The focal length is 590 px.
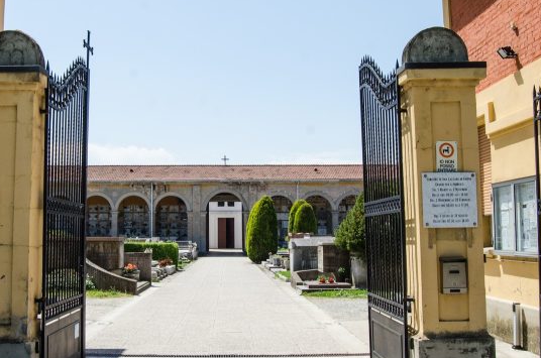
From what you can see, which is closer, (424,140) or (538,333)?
(424,140)

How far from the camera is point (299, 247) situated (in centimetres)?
2110

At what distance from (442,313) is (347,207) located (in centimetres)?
3968

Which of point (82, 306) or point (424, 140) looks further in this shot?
point (82, 306)

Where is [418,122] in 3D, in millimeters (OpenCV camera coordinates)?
(1471, -564, 6032)

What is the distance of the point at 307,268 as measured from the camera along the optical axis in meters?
21.0

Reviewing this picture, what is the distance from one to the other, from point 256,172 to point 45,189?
39511 mm

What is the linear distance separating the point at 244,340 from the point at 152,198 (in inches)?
1389

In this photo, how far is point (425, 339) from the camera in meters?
5.86

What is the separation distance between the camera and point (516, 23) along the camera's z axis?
875 cm

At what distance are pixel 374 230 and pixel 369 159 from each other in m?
0.92

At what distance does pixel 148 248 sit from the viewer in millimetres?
25135

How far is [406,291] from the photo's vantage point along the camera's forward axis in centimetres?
616

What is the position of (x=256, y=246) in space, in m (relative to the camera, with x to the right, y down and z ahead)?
(-0.77, 3.72, 32.35)

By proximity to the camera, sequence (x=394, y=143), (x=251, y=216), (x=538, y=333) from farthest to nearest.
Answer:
(x=251, y=216) → (x=538, y=333) → (x=394, y=143)

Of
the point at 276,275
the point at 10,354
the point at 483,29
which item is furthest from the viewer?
the point at 276,275

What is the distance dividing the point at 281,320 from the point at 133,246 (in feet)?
49.4

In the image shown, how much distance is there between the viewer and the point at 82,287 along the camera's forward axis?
7.15m

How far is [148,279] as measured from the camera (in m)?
19.1

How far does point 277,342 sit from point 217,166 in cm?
3786

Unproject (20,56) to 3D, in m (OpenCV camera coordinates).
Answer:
(-2.50, -1.22, 5.75)

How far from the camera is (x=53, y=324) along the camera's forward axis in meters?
6.09
